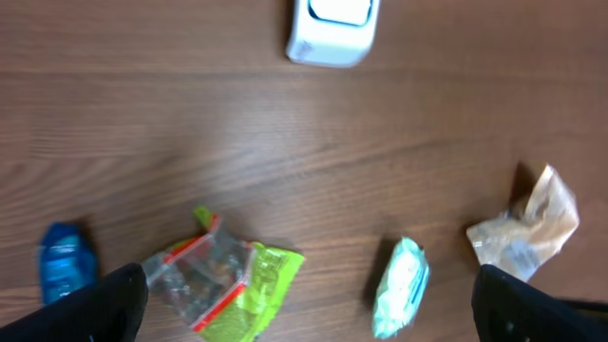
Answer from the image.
you're the gripper. is the green packet at (x=220, y=276) less than 13 cm from your fingertips? (Y/N)
N
Lateral offset, tool tip to the blue packet at (x=66, y=256)?
21.4 cm to the left
Along the direction of approach, how far does the blue packet at (x=66, y=256) lie ahead of the tips?
~14.2 cm
